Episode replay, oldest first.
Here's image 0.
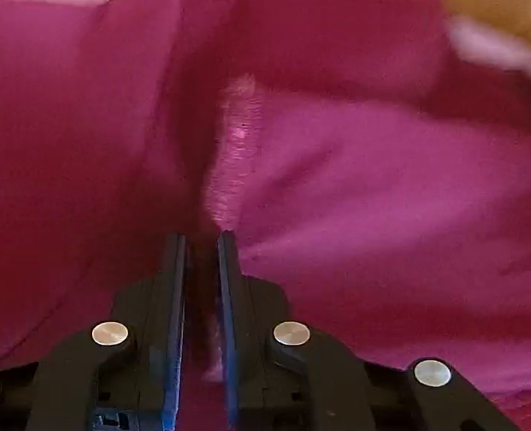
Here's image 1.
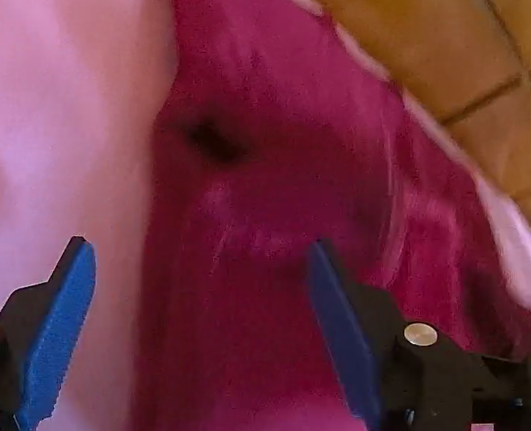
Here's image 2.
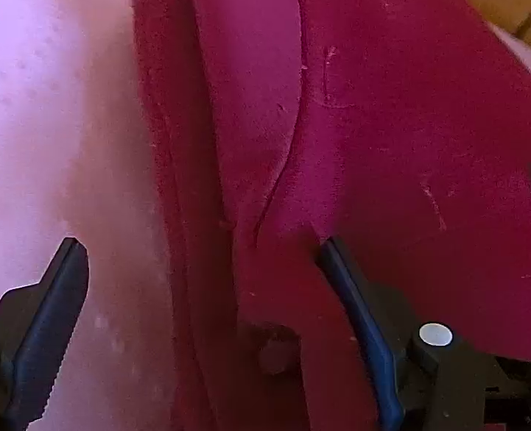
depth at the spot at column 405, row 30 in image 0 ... 216 mm
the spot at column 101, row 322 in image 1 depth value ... 146 mm
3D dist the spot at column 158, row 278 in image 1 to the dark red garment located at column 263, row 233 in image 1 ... 45 mm
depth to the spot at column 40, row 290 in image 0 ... 137 mm
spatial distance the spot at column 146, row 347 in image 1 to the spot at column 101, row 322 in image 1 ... 20 mm
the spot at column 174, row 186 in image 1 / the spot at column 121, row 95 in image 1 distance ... 48 mm
